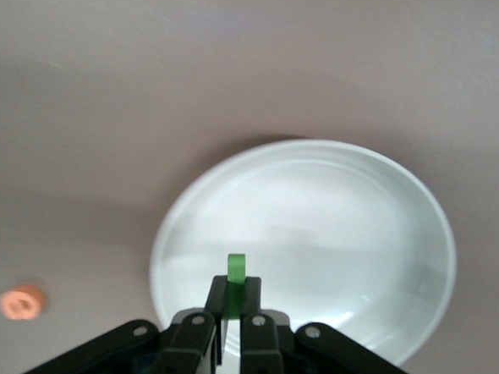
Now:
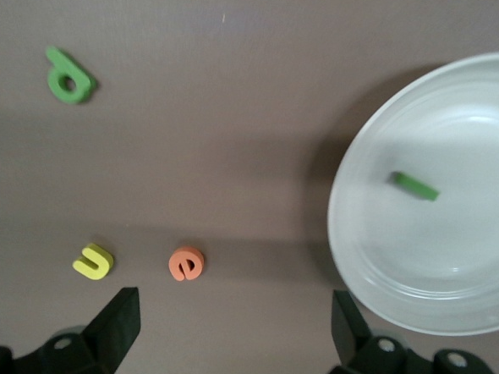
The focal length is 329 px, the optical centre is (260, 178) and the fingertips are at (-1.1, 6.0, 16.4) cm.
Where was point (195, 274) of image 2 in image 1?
[28, 314]
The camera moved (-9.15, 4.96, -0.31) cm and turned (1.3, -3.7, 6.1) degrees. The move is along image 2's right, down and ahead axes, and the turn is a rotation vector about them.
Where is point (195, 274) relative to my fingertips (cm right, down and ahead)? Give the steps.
In image 1: (28, 314)
Lens distortion: small
With the camera's turn undone = (28, 314) rotated by (-1.3, 3.7, -6.1) degrees = (72, 339)
Shift in x = 72 - 195 = -123 px
Pixels from centre = 72 - 260 = -188 px
Depth = (focal length × move right - pixels from centre × move ahead) / shift = (329 × (-9.15) - (-188) × (-0.31)) / (-123) = (-3010.35 - 58.28) / (-123) = -3068.63 / (-123) = 24.9 cm
Right of the camera = (x - centre x) × depth / focal length = (195 - 260) × 24.9 / 329 = -4.9 cm
Down from the camera = (y - centre y) × depth / focal length = (274 - 178) × 24.9 / 329 = 7.3 cm
From the fingertips = (right, down, depth) - fingertips = (-4.9, 7.3, 24.9) - (-1.1, 6.0, 16.4) = (-3.8, 1.3, 8.5) cm
Between the fingers? no
